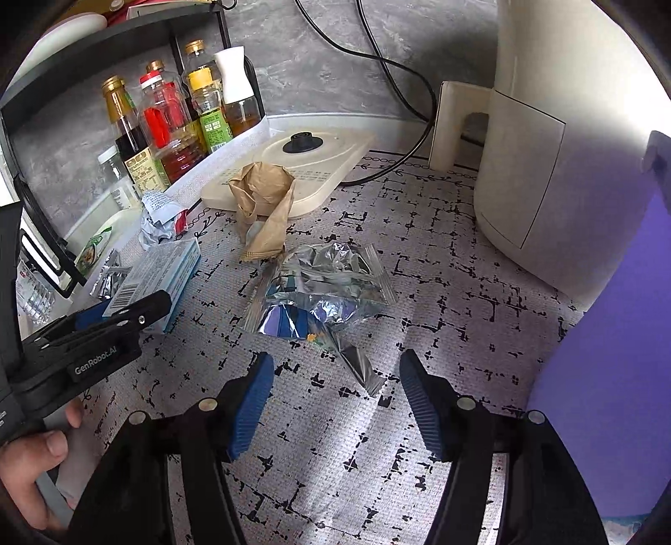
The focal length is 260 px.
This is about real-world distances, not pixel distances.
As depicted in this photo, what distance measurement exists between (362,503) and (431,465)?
0.146ft

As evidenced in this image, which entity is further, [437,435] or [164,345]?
[164,345]

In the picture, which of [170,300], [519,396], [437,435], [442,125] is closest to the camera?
[437,435]

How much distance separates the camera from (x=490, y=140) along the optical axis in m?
0.16

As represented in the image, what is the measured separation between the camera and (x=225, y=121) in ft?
1.06

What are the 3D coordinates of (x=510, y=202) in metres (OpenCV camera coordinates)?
(0.136, -0.066, 0.158)

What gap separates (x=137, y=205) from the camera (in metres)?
0.34

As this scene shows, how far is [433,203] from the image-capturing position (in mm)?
254

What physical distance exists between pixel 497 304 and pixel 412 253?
0.275ft

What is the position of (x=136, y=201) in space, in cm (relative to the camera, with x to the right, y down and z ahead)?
(-35.3, -15.3, 33.9)

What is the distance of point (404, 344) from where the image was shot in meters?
0.16

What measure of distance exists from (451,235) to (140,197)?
1.528 ft

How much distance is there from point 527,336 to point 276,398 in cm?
18.4

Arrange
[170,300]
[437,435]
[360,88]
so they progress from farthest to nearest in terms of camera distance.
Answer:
[360,88] → [170,300] → [437,435]

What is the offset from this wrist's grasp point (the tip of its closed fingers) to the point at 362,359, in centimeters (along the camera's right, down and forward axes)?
(1.6, 0.9, 3.0)

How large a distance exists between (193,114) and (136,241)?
0.25 m

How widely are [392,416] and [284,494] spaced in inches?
3.12

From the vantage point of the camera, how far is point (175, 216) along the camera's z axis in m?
0.25

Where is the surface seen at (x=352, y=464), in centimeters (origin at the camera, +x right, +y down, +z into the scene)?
(1.0, 10.0, 12.1)

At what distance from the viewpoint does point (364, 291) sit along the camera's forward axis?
173mm

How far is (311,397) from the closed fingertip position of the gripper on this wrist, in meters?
0.04

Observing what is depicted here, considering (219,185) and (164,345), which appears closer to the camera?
(164,345)

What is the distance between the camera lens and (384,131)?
332 millimetres

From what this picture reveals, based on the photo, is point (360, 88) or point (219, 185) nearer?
point (219, 185)

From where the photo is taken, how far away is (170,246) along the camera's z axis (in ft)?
0.66

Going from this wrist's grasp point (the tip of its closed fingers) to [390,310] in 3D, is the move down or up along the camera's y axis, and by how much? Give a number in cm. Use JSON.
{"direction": "up", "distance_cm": 2.1}

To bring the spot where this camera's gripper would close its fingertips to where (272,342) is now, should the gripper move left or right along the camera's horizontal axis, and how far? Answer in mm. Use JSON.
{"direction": "left", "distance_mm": 45}
